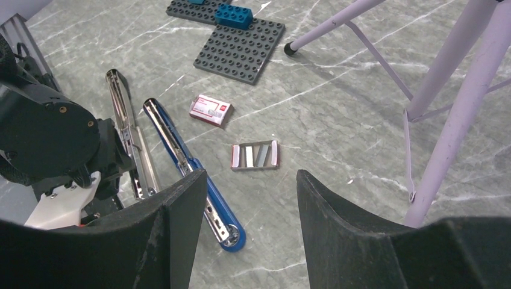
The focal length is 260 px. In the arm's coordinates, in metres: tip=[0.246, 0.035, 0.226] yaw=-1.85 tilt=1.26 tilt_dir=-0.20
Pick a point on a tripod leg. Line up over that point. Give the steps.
Tripod leg: at (495, 42)
Going straight down, the gripper lands at: (293, 216)
Error right in the picture ≈ 0.139 m
Error up in the picture ≈ 0.069 m
Picture right, in the arm's axes = (cos(yaw), sin(yaw)) = (cos(-1.85), sin(-1.85)) = (-0.276, -0.961)
Picture up, in the arm's axes = (-sin(yaw), cos(yaw)) = (0.961, -0.276)
Move = error right × picture right + error up × picture up = 0.139 × (-0.276, -0.961) + 0.069 × (0.961, -0.276) = (0.028, -0.153) m
New position = tip + move = (0.246, 0.035) + (0.028, -0.153) = (0.274, -0.118) m
Distance to move = √(0.028² + (-0.153)²) = 0.156 m
Lined up before moving (within 0.02 m)? 0.156 ≥ 0.02, so no
